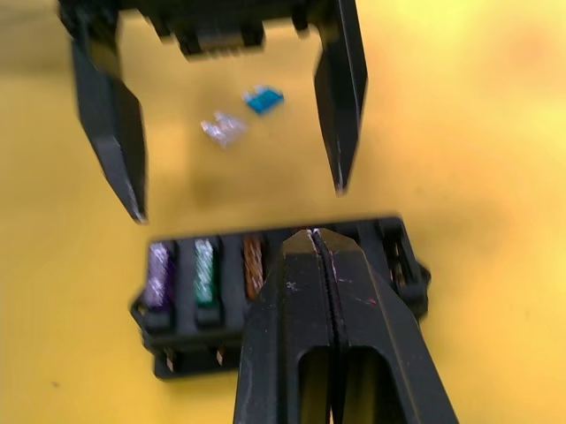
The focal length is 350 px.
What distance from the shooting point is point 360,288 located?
0.220ft

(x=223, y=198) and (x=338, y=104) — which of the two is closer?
(x=338, y=104)

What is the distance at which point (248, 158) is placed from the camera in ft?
0.575

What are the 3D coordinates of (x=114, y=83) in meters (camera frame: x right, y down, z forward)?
(-0.059, -0.044, 0.121)

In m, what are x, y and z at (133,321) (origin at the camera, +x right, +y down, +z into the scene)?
(-0.058, 0.044, 0.135)

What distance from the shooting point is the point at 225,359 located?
0.119 metres

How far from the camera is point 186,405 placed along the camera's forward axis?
4.73 inches

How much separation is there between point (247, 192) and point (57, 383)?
104mm

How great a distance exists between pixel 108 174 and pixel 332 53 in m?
0.088

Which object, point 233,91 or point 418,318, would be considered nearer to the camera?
point 418,318

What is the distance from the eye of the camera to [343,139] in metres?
0.122

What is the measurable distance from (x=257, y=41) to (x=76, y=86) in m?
0.071

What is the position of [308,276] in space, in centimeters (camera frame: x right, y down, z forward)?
(0.5, 1.3, 6.9)

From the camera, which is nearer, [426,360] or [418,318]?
[426,360]

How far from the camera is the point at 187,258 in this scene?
4.84 inches

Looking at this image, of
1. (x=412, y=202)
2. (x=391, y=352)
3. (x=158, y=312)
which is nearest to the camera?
(x=391, y=352)

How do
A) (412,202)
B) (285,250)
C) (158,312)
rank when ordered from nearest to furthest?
(285,250), (158,312), (412,202)

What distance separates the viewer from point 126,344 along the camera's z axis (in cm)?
13.0

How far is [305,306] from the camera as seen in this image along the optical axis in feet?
0.205

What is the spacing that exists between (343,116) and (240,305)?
73mm

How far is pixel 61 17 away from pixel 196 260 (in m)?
0.096

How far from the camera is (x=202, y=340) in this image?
0.111 meters

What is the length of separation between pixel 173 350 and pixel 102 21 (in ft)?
0.385
